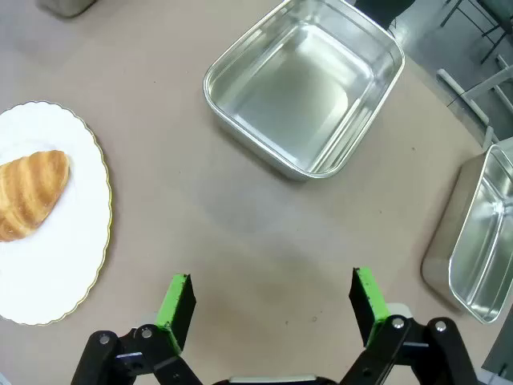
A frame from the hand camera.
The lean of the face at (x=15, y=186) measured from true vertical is 72°.
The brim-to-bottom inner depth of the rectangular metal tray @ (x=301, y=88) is 5.5 centimeters.
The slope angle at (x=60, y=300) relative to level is 9°.
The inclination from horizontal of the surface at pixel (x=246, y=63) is 81°.
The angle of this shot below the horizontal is 79°.
